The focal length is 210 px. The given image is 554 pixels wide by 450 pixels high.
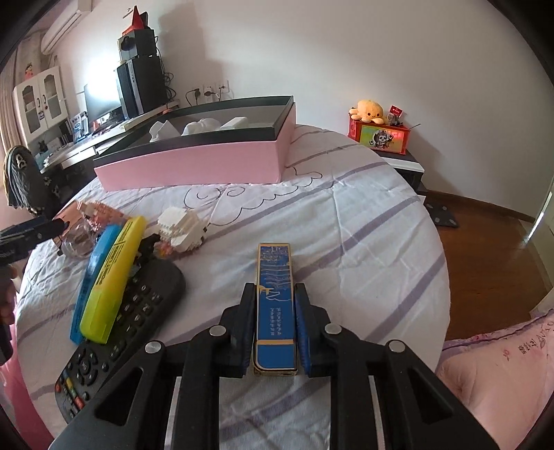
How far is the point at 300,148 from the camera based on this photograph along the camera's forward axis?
0.269 meters

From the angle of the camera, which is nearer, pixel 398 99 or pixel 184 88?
pixel 398 99

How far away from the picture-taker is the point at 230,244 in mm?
153

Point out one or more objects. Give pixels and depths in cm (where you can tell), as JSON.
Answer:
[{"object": "blue lighter", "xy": [275, 301], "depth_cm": 10.5}, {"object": "clear glass", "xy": [78, 244]}, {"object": "blue marker", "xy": [92, 270], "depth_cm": 11.5}, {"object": "remote", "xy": [131, 318], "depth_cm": 10.0}]

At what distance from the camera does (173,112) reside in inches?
14.67

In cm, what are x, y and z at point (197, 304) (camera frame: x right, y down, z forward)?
(-4.6, 4.1, 11.9)

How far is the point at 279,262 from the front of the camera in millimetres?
122

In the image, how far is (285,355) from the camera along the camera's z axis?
0.269 ft

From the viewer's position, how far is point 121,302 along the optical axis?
10.3 cm

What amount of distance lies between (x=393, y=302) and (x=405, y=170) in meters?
1.042

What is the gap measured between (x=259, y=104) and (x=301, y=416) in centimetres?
43.6

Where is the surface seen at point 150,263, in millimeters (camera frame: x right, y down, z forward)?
(-86, 19, 132)

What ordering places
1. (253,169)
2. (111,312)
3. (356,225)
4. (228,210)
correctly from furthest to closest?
(253,169)
(228,210)
(356,225)
(111,312)

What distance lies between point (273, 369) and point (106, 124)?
6.041 ft

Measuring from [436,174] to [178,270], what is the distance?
1704 millimetres

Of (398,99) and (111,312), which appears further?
(398,99)

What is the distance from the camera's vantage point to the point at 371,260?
0.131m

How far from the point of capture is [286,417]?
0.071 m
